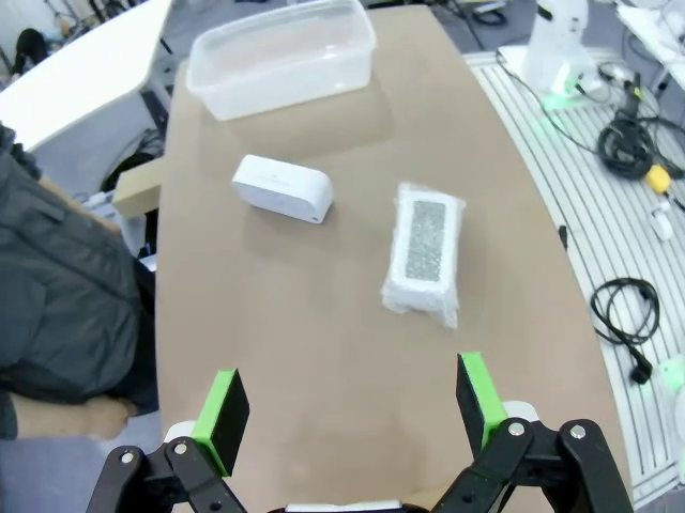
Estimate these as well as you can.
[request] What's the range from the camera to point [331, 412]? No need to be exact.
[reply] 0.45 m.
[request] How far away from the viewer does point [594, 212] sit? No need to be exact.
[reply] 0.65 m.
[request] State how much farther from the camera point [524, 53] is than point [588, 198]. No need to be exact.
[reply] 0.17 m.
[request] In terms of depth, which comes first from the camera: point [37, 442] or point [84, 79]?
[reply] Point [84, 79].
[request] Depth reading at point [377, 152]? No need to be exact.
[reply] 0.59 m.
[request] What's the straight distance from point [37, 442] over to point [594, 212]? No need to be exact.
[reply] 2.35 m.
